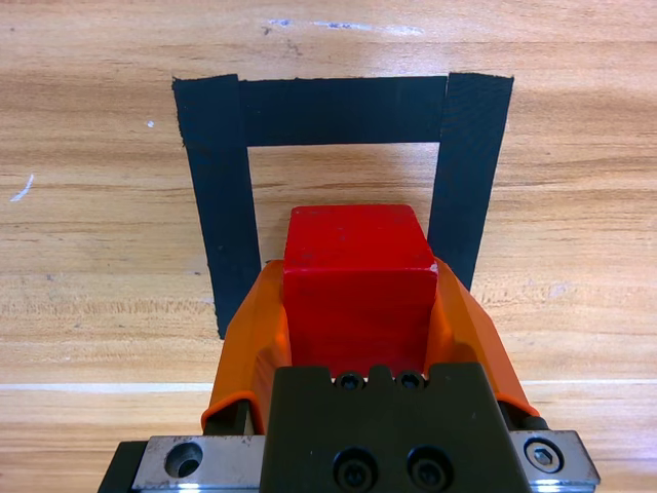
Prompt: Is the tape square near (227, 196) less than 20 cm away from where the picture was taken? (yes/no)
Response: yes

